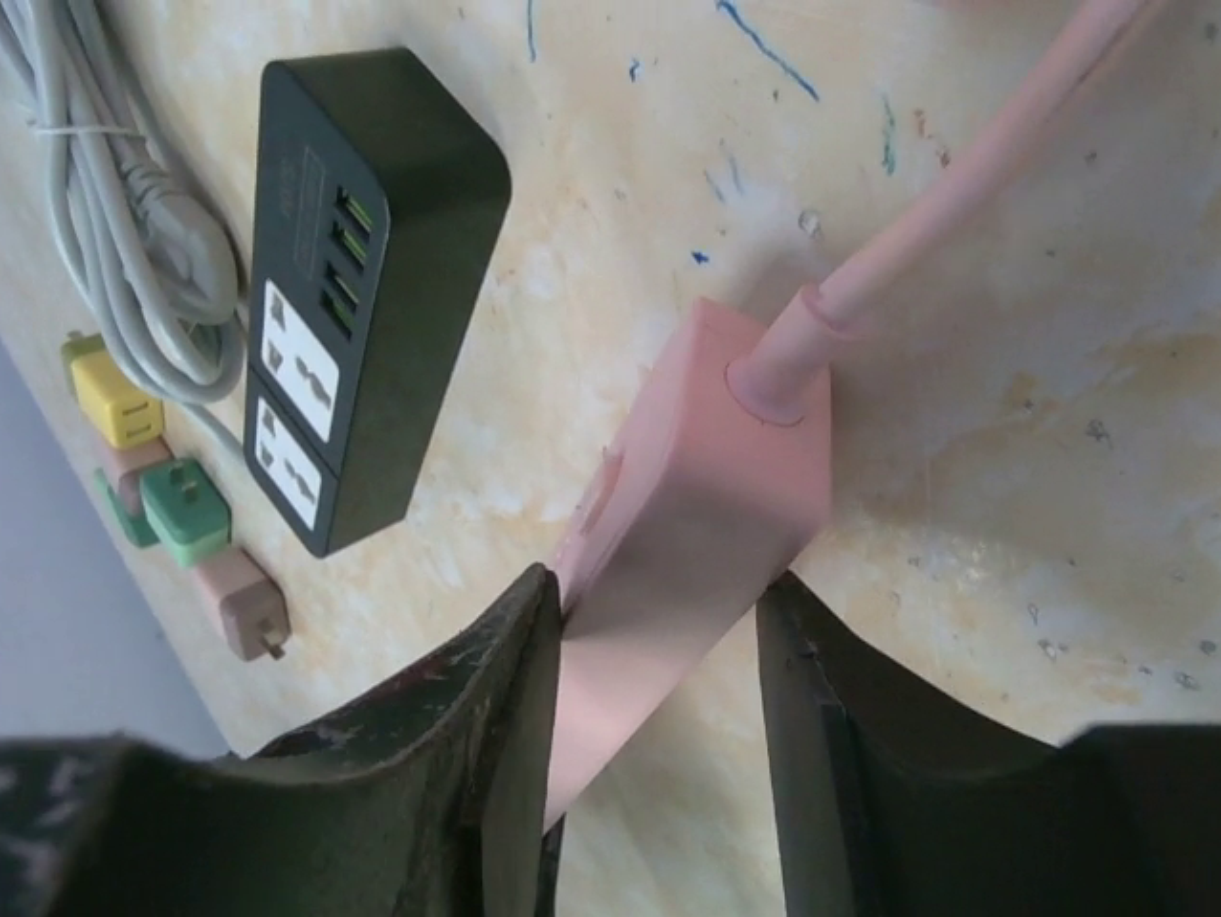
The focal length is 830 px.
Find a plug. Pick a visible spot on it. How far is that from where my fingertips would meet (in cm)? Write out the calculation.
Where the fingertips would meet: pixel (669, 580), depth ≈ 14.9 cm
Plug: pixel (186, 508), depth ≈ 41.0 cm
Forward = object depth − fingertip depth = 41.0 − 14.9 = 26.1 cm
Right of the fingertips ≈ -24.8 cm
Down from the fingertips ≈ 0.1 cm
Total distance = √(forward² + right² + down²) = √(26.1² + (-24.8)² + 0.1²) = 36.0 cm
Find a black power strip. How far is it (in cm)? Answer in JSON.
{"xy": [383, 173], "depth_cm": 16.3}
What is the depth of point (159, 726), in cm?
70.8
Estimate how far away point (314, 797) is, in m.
0.044
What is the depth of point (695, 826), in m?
0.245
